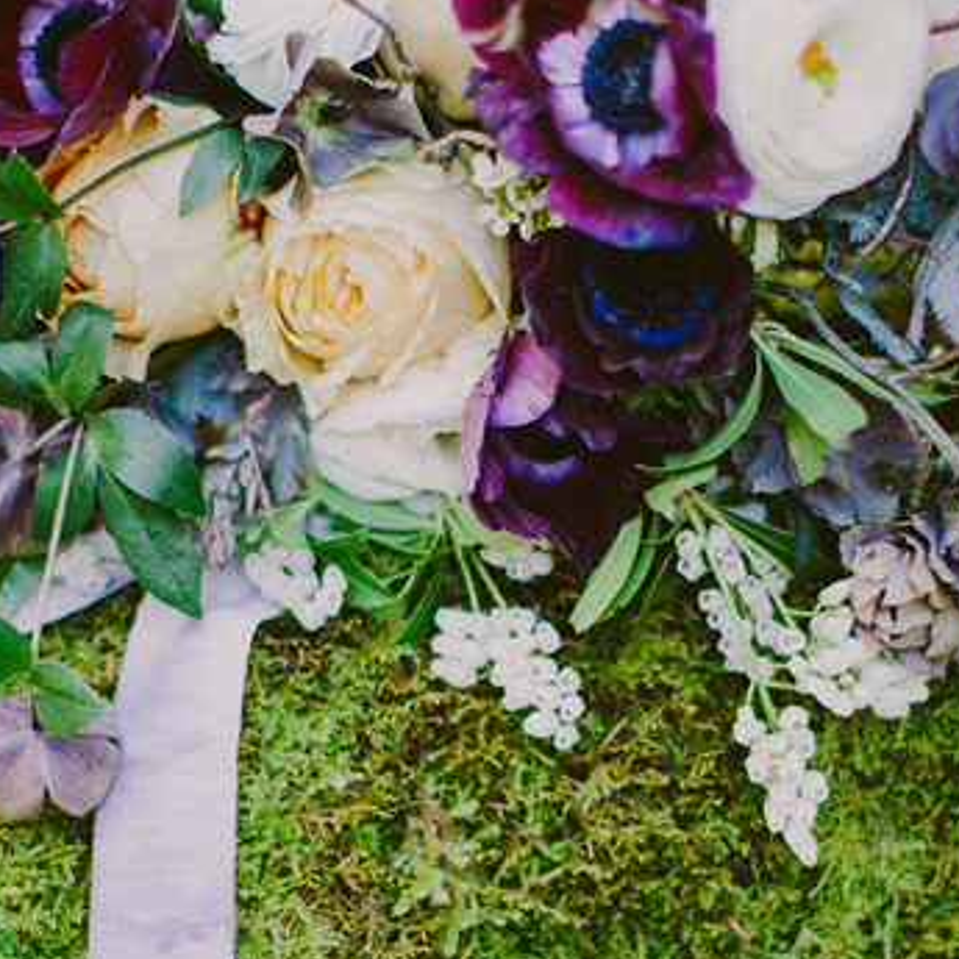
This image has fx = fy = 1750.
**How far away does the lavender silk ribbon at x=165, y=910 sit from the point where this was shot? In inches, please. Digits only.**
17.1

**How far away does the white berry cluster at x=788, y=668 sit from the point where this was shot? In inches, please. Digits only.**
17.9

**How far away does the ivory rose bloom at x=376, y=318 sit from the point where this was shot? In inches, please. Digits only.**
17.0

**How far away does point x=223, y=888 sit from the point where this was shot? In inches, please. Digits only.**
17.2

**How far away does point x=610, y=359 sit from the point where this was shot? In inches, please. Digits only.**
16.1

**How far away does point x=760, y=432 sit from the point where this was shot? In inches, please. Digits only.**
17.5

